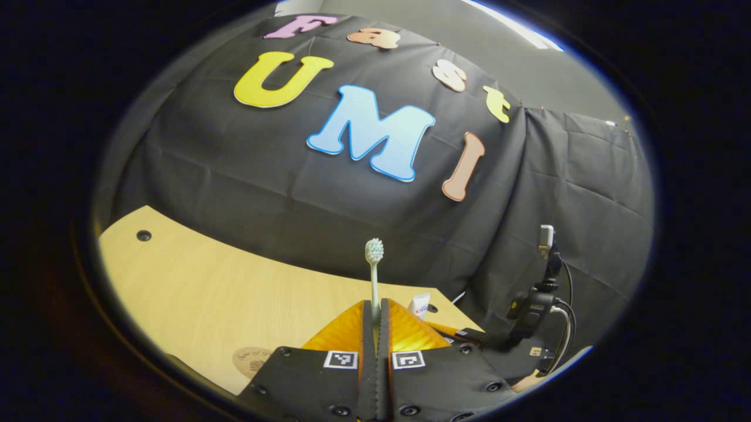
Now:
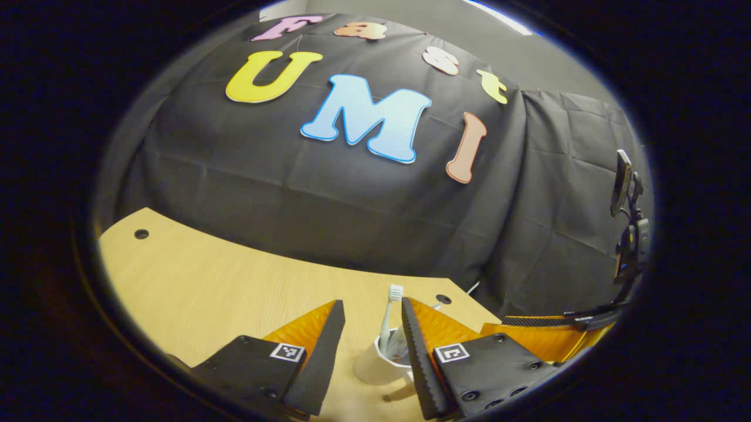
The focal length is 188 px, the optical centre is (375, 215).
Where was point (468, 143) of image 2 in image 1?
[466, 163]
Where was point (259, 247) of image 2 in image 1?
[259, 252]
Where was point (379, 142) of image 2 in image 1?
[382, 159]
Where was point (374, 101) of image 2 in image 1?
[380, 116]
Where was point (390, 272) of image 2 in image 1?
[381, 280]
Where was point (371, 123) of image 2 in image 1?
[376, 140]
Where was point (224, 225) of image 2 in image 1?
[226, 229]
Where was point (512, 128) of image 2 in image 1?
[510, 147]
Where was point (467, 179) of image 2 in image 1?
[461, 197]
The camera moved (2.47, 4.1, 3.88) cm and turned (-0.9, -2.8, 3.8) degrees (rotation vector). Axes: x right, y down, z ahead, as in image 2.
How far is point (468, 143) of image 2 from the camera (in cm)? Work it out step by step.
In image 1: (466, 163)
Lens distortion: too large to triangulate
Depth ≈ 64.4 cm
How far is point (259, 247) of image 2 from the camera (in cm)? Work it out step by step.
In image 1: (259, 252)
Lens distortion: too large to triangulate
Depth ≈ 54.2 cm
